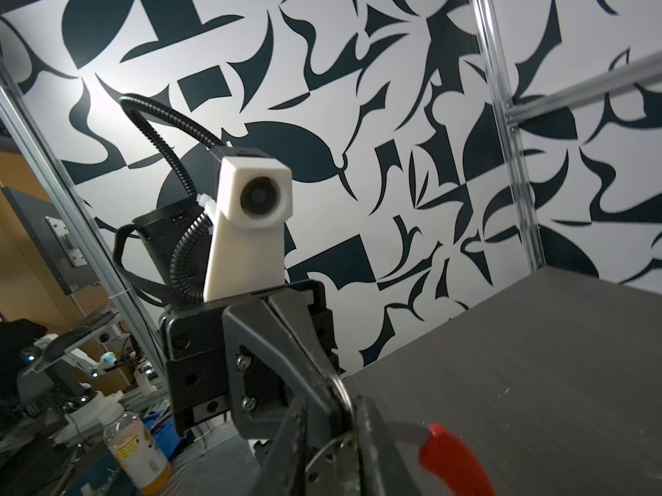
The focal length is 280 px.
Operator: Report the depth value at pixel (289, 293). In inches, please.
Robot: 6.4
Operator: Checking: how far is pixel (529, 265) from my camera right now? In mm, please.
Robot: 841
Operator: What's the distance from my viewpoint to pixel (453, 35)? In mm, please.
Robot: 701
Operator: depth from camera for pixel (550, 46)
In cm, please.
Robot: 59.4
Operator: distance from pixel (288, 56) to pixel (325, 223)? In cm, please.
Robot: 36.4
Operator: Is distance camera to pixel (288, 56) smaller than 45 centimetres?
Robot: no
